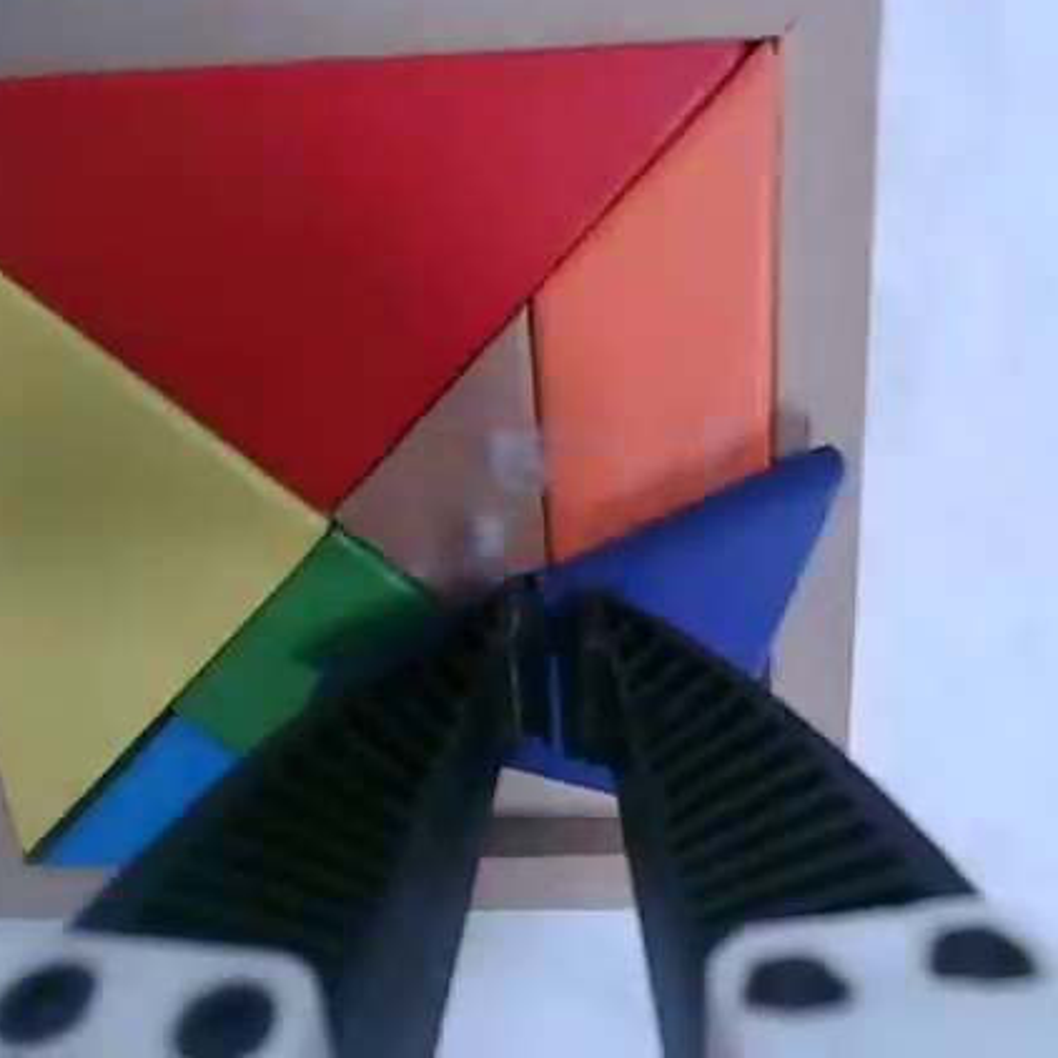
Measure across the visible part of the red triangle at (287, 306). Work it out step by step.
True size: about 4.8 cm
Endpoints: (274, 66), (297, 489)
Size in pixels = sqrt((297 - 274)^2 + (489 - 66)^2) = 424 px
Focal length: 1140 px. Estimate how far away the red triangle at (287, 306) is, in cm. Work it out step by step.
Distance from the camera = focal length * true size / size in pixels = 1140 * 4.8 / 424 = 12.9 cm
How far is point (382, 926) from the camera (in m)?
0.084
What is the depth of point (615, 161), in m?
0.119
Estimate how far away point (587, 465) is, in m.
0.135
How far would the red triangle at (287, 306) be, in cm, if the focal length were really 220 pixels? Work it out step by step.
Distance from the camera = focal length * true size / size in pixels = 220 * 4.8 / 424 = 2.5 cm
